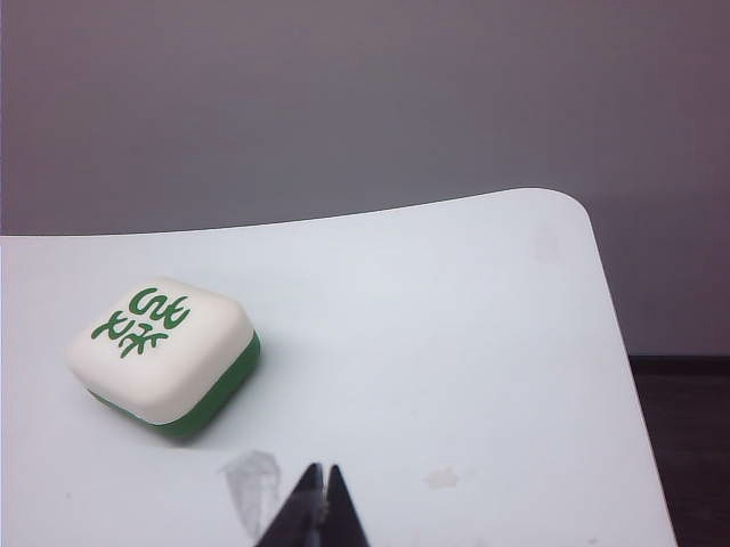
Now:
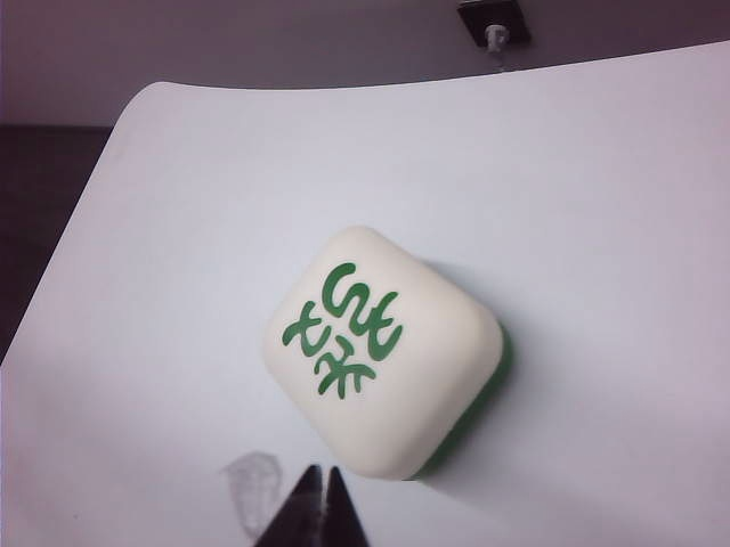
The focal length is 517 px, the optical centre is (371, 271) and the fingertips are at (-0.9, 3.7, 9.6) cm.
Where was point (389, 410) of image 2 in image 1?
[176, 354]
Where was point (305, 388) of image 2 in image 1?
[107, 360]
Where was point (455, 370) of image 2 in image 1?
[223, 331]
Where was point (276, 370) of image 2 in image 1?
[78, 363]
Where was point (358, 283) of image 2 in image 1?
[158, 295]
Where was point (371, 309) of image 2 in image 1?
[167, 306]
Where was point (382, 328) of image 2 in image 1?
[175, 313]
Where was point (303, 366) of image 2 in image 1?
[109, 346]
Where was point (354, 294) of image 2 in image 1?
[154, 301]
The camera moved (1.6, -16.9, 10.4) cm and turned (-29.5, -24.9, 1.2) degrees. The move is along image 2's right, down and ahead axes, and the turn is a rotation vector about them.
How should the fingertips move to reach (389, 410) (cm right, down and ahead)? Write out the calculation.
Match in image 1: (176, 354)
Lens distortion: small
With the camera's turn undone = (176, 354) rotated by (29.5, 24.9, -1.2) degrees = (409, 80)
Parallax in y = 80 - 410 = -330 px
Pixels from centre = 80 - 271 = -191 px
Depth = (focal length * move down - pixels from centre * move ahead) / parallax = (517 * (-16.9) - (-191) * 10.4) / (-330) = (-8737.3 - (-1986.4)) / (-330) = -6750.9 / (-330) = 20.5 cm
Right of the camera = (x - centre x) * depth / focal length = (389 - 371) * 20.5 / 517 = 0.7 cm
Down from the camera = (y - centre y) * depth / focal length = (410 - 271) * 20.5 / 517 = 5.5 cm
Offset = (right, down, depth) - fingertips = (0.7, 5.5, 20.5) - (-0.9, 3.7, 9.6) = (1.6, 1.8, 10.9) cm
Between the fingers? no
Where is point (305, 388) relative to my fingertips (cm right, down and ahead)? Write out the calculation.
Match in image 1: (107, 360)
Lens distortion: small
With the camera's turn undone = (107, 360) rotated by (29.5, 24.9, -1.2) degrees = (349, 89)
Parallax in y = 89 - 388 = -299 px
Pixels from centre = 89 - 271 = -182 px
Depth = (focal length * move down - pixels from centre * move ahead) / parallax = (517 * (-16.9) - (-182) * 10.4) / (-299) = (-8737.3 - (-1892.8)) / (-299) = -6844.5 / (-299) = 22.9 cm
Right of the camera = (x - centre x) * depth / focal length = (305 - 371) * 22.9 / 517 = -2.9 cm
Down from the camera = (y - centre y) * depth / focal length = (388 - 271) * 22.9 / 517 = 5.2 cm
Offset = (right, down, depth) - fingertips = (-2.9, 5.2, 22.9) - (-0.9, 3.7, 9.6) = (-2.0, 1.5, 13.3) cm
Between the fingers? no
